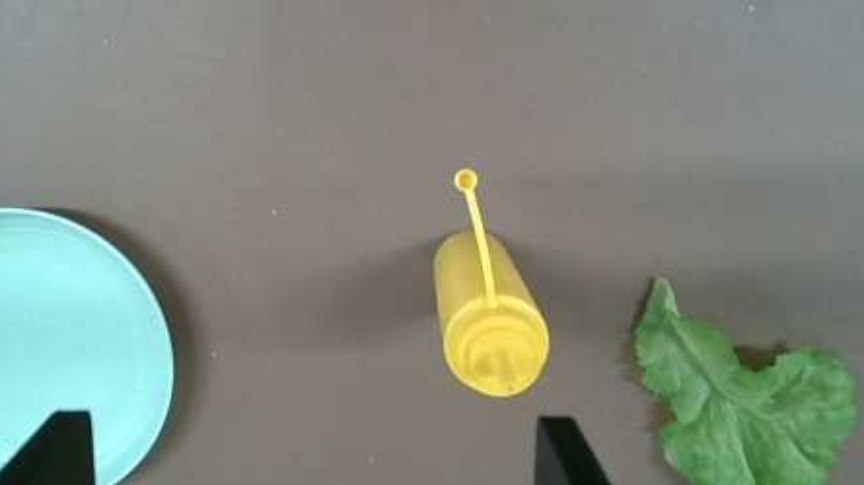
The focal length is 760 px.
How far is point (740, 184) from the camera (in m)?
0.46
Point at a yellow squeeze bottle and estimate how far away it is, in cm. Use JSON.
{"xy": [493, 326], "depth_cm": 33.0}
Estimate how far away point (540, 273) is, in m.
0.48
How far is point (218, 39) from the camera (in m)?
0.47
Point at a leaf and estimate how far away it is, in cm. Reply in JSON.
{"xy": [752, 437], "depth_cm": 47.3}
